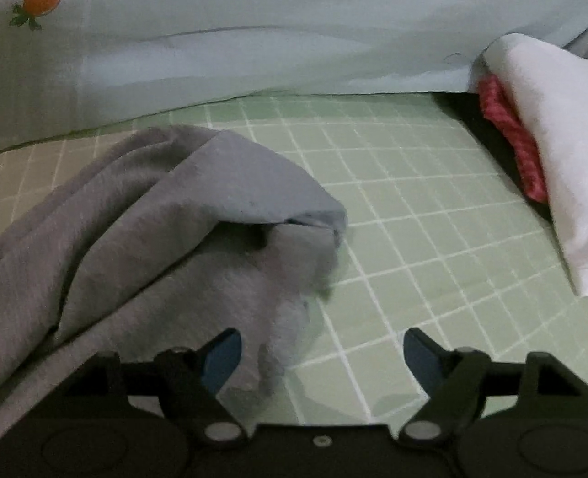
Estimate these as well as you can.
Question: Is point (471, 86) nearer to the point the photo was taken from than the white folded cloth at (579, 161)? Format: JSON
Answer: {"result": false}

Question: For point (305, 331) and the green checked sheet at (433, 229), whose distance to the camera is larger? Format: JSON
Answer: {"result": "green checked sheet at (433, 229)"}

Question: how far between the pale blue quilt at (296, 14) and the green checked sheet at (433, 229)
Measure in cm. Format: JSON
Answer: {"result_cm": 22.7}

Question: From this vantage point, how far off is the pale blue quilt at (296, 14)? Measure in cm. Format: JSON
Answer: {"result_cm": 25.2}

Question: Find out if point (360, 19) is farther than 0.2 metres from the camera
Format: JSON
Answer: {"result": true}

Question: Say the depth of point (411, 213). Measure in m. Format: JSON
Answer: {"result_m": 0.291}

